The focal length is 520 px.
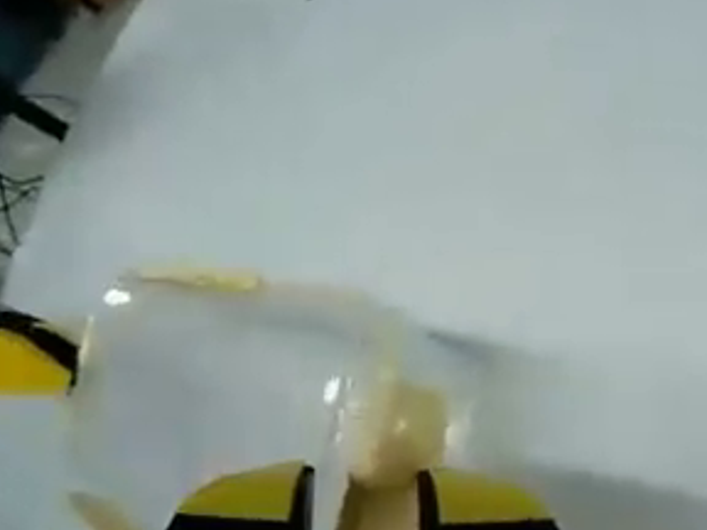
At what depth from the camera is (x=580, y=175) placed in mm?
194

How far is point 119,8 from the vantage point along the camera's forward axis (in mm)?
3969

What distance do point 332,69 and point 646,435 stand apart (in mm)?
276

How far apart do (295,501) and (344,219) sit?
185mm

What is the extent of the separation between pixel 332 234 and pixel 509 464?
0.473 ft

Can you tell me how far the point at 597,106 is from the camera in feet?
0.65

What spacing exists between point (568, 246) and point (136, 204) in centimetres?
36.2

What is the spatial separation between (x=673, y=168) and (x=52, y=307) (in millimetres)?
533

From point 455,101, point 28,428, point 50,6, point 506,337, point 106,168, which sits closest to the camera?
point 506,337

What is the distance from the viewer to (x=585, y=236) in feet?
0.60

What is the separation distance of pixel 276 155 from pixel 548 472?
0.793ft

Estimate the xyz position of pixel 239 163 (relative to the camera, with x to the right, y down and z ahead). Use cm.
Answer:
(-7.8, -6.9, 34.3)

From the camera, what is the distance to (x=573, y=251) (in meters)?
0.19

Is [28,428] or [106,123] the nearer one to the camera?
[28,428]

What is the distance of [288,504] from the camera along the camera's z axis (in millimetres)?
90

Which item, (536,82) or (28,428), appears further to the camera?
(28,428)

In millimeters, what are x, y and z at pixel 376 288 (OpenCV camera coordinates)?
(11, 11, 236)

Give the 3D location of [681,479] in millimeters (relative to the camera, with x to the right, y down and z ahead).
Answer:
(105, 71, 133)

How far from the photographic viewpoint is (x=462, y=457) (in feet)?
0.60

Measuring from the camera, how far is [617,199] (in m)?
0.18

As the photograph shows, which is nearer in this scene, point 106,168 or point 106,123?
point 106,168

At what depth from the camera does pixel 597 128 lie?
0.20 metres

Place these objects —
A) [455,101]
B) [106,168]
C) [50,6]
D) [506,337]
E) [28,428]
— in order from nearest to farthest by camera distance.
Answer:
[506,337]
[455,101]
[28,428]
[106,168]
[50,6]
